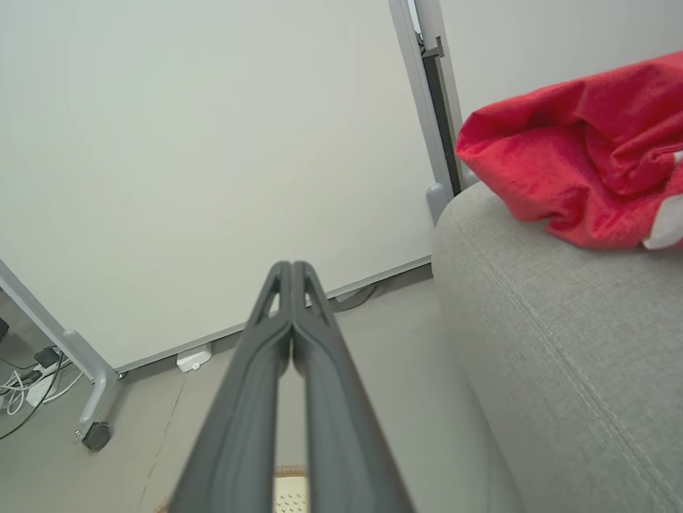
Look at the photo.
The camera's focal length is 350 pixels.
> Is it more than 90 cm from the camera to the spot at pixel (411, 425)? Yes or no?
no
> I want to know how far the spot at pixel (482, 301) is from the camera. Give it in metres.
about 0.355 m
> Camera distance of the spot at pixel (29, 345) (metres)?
about 1.467 m
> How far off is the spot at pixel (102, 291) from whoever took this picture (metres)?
about 0.768 m
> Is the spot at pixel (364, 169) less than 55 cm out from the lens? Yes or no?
no
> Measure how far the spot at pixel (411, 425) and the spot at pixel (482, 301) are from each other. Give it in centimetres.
about 35.1 cm
